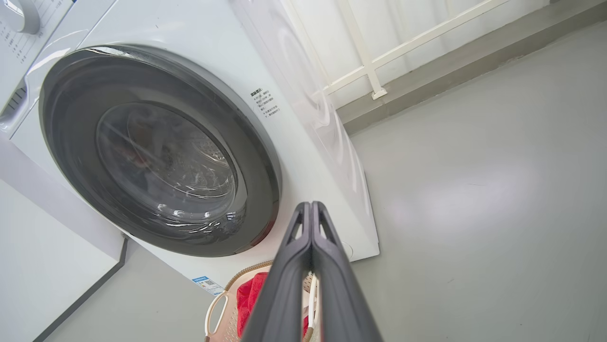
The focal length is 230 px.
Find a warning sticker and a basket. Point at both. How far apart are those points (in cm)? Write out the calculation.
Warning sticker: at (262, 96), depth ~ 38.8 cm
Basket: at (228, 322), depth ~ 57.2 cm
Difference in the image plane ~ 51.2 cm
Depth difference = 57.2 - 38.8 = 18.4 cm
Distance = sqrt(difference in the image plane**2 + depth difference**2) = sqrt(51.2**2 + 18.4**2) = 54.4 cm
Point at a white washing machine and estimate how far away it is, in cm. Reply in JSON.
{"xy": [138, 121], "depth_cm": 45.8}
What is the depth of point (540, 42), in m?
0.988
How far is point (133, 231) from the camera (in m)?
0.572
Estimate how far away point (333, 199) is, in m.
0.496
